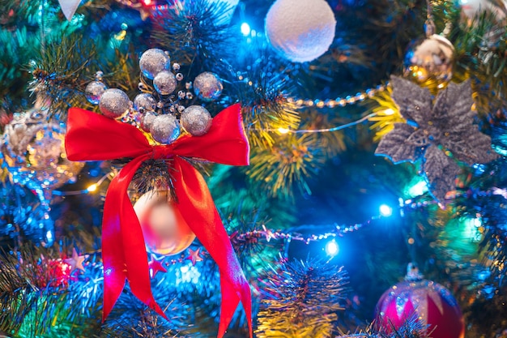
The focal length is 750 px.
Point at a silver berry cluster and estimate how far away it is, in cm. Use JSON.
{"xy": [159, 99], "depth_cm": 68.7}
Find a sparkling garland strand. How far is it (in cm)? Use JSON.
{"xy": [338, 100], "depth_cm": 81.3}
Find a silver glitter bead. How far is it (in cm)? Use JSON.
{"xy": [114, 103], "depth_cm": 64.1}
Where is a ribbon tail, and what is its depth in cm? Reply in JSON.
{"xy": [124, 244], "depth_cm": 64.4}
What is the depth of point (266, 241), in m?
0.778
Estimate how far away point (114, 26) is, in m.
0.802
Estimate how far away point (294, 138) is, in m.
0.854
